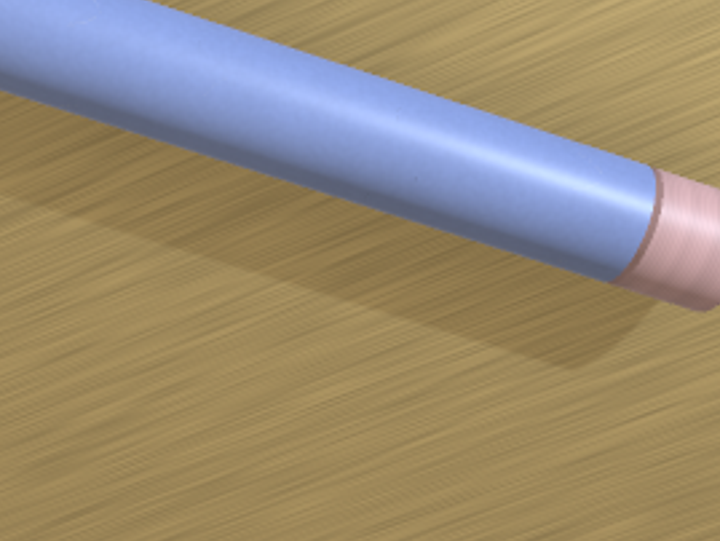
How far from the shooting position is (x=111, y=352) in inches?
6.34

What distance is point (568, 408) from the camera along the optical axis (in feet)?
0.556

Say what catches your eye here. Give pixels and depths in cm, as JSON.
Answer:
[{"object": "marker", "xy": [236, 97], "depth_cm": 13.8}]

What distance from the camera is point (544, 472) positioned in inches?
6.78

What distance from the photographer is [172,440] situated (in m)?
0.166

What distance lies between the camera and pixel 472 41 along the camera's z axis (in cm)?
15.3
